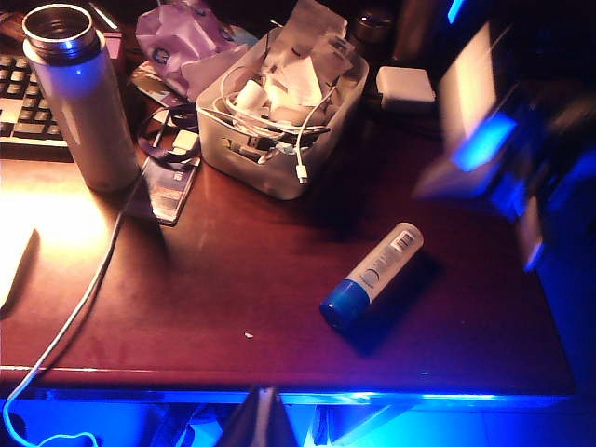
**Let me know the depth of pixel x=5, y=253.**
43.3 cm

**How far from pixel x=102, y=38 is pixel x=133, y=33?**
32.7 cm

**how far away is pixel x=133, y=33 from the camera in this shot**
66.9 cm

**Length of the straight line joining pixel x=5, y=253 and pixel x=264, y=102?**
33.2 cm

